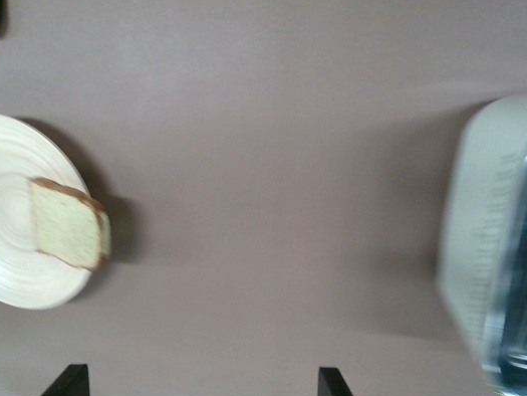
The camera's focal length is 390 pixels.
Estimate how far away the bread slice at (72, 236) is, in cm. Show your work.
True size ≈ 11.6 cm
Endpoints: (67, 186), (76, 267)
Size in pixels = √((76 - 67)² + (267 - 186)²) = 81 px
Distance from the camera = focal length × true size / size in pixels = 390 × 11.6 / 81 = 55.9 cm
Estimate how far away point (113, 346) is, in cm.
65.5
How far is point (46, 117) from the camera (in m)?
0.550
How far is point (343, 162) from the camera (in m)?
0.468
